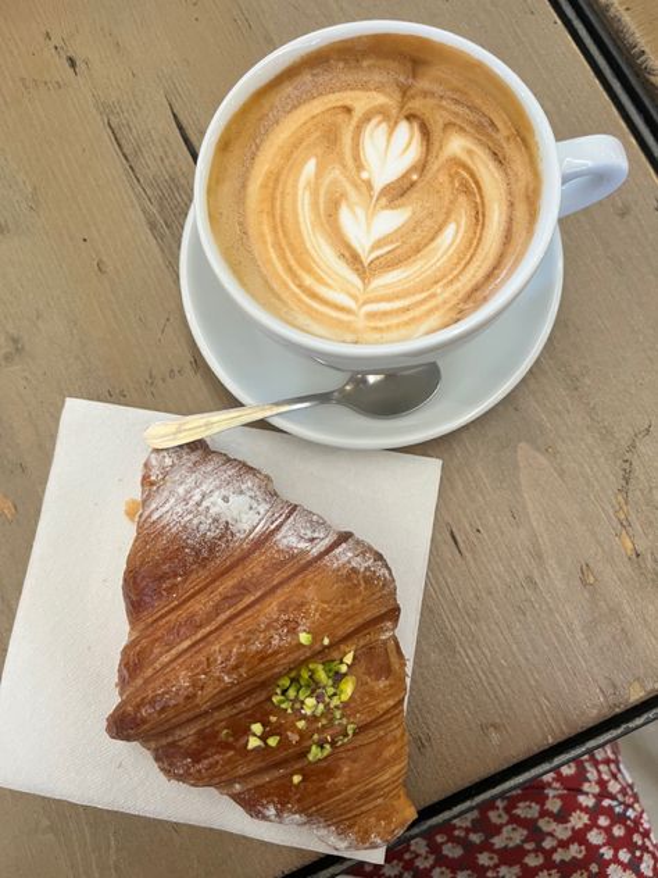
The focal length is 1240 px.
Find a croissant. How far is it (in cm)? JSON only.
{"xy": [263, 653], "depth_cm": 41.6}
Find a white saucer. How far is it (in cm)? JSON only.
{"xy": [303, 374], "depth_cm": 45.6}
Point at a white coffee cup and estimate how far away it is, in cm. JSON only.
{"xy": [557, 200], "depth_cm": 39.2}
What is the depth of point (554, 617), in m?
0.461
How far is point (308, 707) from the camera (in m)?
0.420
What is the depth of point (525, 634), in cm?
46.1
